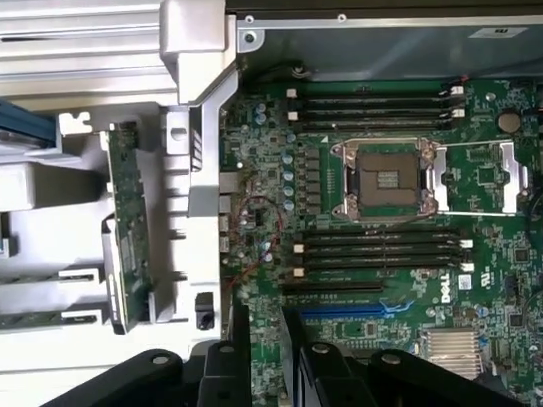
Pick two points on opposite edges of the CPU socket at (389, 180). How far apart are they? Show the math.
Physical size ≈ 8.5 cm
Edge pixels: (343, 181), (439, 179)
Size in pixels = √((439 − 343)² + (181 − 179)²) = 96 px
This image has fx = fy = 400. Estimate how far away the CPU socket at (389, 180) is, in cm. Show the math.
Depth = focal length × physical size / size in pixels = 400 × 8.5 / 96 = 35.4 cm
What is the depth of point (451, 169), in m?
0.360
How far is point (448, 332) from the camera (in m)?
0.350
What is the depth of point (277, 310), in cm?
35.5
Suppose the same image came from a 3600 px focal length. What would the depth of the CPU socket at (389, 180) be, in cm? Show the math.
Depth = focal length × physical size / size in pixels = 3600 × 8.5 / 96 = 318.8 cm
